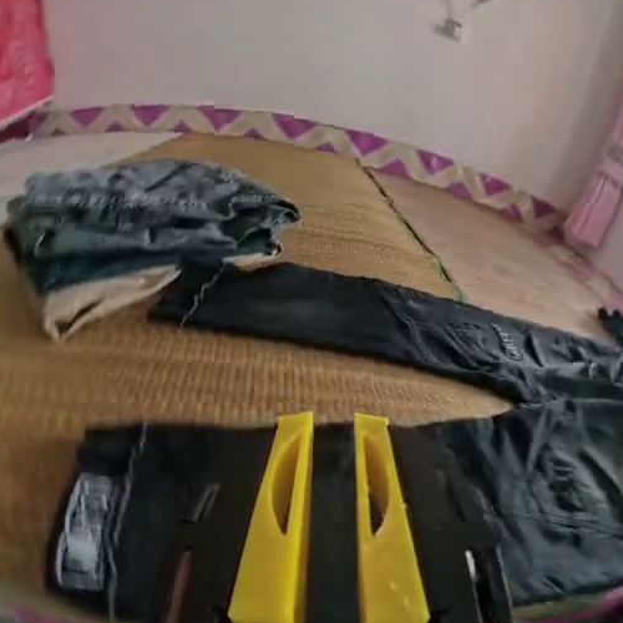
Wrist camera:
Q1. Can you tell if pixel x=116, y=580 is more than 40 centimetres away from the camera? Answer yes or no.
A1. no

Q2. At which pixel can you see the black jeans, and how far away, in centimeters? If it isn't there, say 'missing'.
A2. x=533, y=403, 50.0 centimetres

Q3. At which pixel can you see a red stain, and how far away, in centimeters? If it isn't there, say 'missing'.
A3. missing

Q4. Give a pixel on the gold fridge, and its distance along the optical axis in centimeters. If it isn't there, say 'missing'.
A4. missing

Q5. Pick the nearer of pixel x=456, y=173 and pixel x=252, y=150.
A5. Comparing pixel x=456, y=173 and pixel x=252, y=150, the smaller distance from the camera belongs to pixel x=252, y=150.

